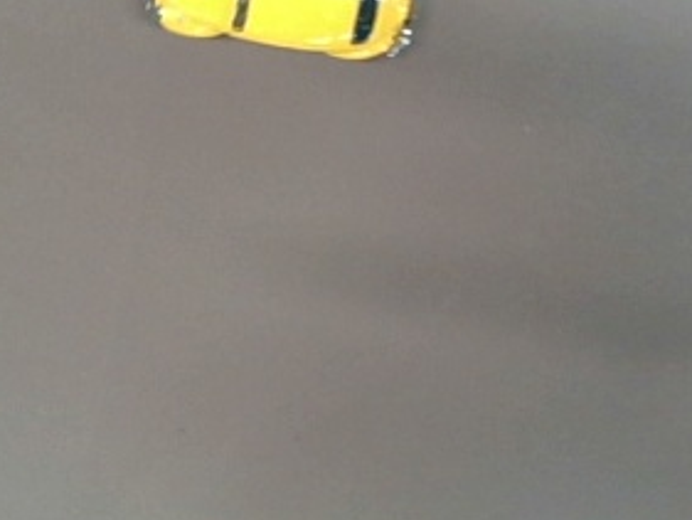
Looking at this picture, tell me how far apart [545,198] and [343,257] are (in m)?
0.098

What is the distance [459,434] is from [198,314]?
15.3cm

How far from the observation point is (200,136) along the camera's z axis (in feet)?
1.409

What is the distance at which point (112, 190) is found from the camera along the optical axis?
1.438 feet

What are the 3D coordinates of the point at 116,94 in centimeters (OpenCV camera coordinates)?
(-10.3, -7.4, 41.9)

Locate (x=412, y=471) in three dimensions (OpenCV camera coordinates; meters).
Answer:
(0.035, 0.114, 0.520)

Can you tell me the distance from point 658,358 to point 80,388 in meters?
0.296

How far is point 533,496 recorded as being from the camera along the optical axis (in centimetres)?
53.2

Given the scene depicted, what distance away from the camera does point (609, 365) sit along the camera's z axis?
0.496 m

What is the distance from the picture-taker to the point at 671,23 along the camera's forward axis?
0.419m

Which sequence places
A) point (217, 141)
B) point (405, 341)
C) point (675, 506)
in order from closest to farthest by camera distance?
point (217, 141), point (405, 341), point (675, 506)

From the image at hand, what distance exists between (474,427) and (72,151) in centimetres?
25.0

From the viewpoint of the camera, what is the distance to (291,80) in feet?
1.380

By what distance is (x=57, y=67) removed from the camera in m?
0.411

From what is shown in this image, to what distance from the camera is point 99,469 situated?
50.9 centimetres

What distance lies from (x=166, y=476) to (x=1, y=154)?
7.78 inches

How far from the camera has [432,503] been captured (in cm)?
53.1

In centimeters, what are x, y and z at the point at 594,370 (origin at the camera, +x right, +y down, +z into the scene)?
(12.5, 5.6, 49.7)

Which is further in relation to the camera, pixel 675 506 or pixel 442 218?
pixel 675 506

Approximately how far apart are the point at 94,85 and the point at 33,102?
30 millimetres

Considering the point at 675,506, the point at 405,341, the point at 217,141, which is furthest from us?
the point at 675,506

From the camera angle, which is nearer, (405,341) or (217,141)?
(217,141)
